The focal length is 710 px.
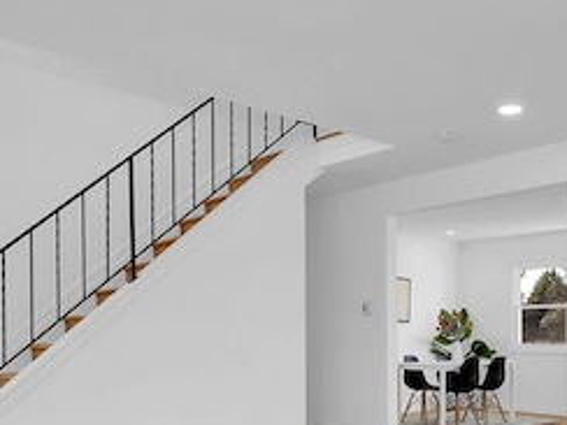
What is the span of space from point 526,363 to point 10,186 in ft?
22.9

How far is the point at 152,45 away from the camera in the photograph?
381cm

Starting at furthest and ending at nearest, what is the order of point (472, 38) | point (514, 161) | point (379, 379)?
point (379, 379), point (514, 161), point (472, 38)

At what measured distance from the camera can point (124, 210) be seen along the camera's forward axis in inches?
254

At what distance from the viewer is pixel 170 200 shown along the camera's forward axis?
6640 millimetres

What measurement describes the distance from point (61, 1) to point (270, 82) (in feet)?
4.02

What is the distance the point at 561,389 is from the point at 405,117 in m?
6.04

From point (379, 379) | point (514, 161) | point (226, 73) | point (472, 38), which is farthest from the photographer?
point (379, 379)

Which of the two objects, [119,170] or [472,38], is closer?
[472,38]

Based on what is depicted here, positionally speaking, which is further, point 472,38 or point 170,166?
point 170,166

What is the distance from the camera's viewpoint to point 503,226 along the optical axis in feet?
29.4

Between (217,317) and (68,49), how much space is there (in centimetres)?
242

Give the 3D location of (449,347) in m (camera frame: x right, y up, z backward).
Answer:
(2.21, -1.78, -9.10)

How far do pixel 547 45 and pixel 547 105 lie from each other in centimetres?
93

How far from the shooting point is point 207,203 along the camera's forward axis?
6.00 meters

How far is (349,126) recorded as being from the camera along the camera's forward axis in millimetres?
5035

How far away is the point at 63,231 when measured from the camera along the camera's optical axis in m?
6.13

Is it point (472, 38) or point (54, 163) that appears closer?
point (472, 38)

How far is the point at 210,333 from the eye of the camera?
5.59m

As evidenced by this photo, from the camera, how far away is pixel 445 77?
13.2 ft

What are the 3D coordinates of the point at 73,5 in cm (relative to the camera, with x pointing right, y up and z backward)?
(-86, 85, -341)

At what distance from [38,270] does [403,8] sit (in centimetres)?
394

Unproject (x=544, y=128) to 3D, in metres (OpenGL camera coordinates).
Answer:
(1.83, 0.58, -4.86)
